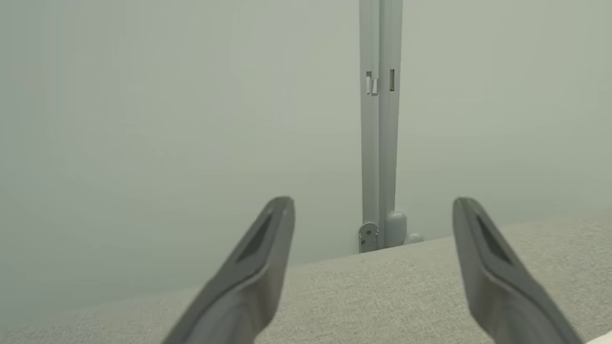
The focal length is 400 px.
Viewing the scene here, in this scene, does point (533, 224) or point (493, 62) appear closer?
point (533, 224)

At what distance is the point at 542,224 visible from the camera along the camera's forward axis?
1.413ft

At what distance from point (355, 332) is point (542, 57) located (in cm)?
62.2

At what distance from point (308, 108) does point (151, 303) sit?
360 mm

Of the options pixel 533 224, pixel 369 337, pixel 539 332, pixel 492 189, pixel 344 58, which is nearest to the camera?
pixel 539 332

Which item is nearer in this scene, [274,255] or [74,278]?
[274,255]

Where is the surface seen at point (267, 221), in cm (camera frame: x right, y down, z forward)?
(-0.9, 1.2, 9.5)

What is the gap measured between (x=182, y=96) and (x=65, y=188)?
0.211 m

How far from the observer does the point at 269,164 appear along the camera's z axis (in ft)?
2.084

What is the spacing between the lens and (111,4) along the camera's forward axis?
0.529 m

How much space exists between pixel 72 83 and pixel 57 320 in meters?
0.325

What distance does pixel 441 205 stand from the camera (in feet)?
2.408

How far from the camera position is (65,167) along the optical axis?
589 mm

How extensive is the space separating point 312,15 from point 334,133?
176 mm

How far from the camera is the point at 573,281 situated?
12.30 inches

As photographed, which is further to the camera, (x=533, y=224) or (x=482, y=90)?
(x=482, y=90)

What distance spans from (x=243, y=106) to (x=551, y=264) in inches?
17.63

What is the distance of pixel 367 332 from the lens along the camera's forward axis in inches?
11.23

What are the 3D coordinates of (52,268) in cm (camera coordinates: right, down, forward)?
(-37.6, 14.5, 63.6)

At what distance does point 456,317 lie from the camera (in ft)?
0.943

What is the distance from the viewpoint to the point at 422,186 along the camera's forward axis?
714mm

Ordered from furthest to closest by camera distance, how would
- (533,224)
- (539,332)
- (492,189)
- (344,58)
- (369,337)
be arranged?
(492,189), (344,58), (533,224), (369,337), (539,332)

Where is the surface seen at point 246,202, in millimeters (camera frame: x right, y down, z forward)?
(-92, 49, 651)
